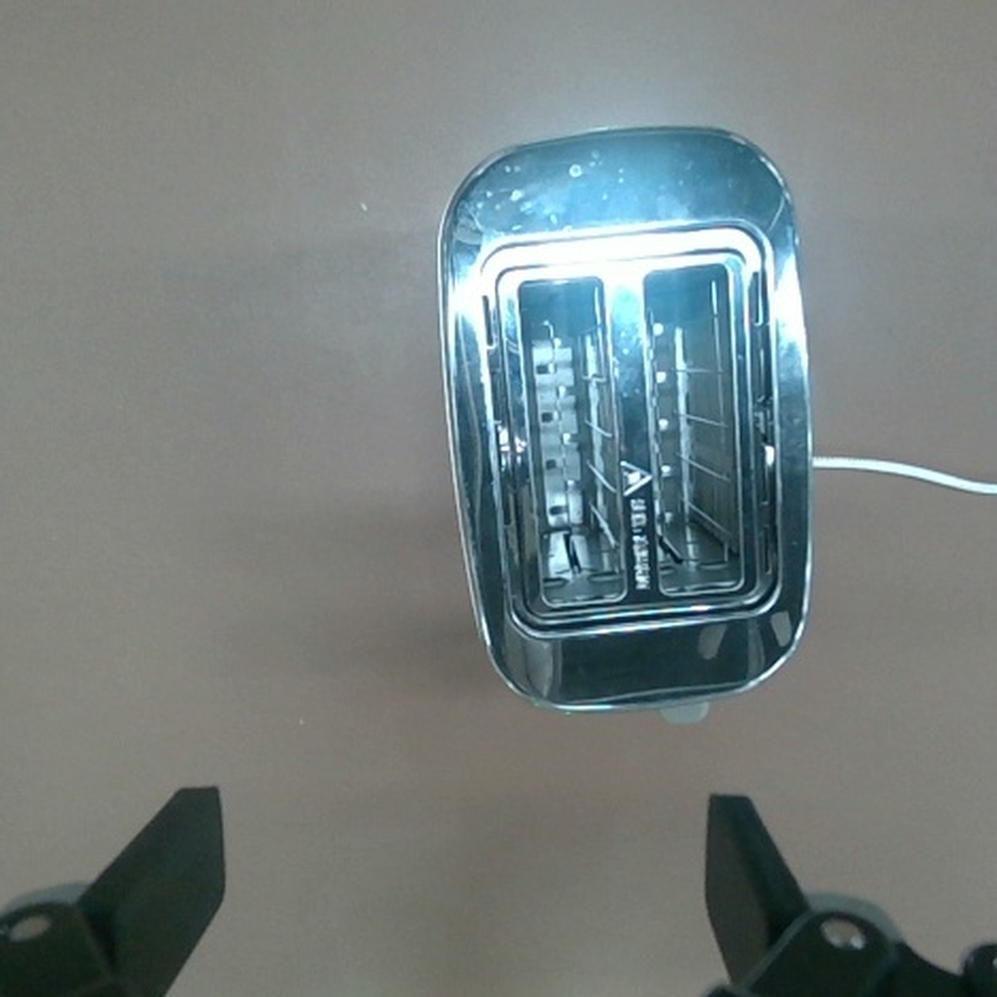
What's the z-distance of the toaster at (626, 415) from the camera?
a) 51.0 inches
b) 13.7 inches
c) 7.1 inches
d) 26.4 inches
b
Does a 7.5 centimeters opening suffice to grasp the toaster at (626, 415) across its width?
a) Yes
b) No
b
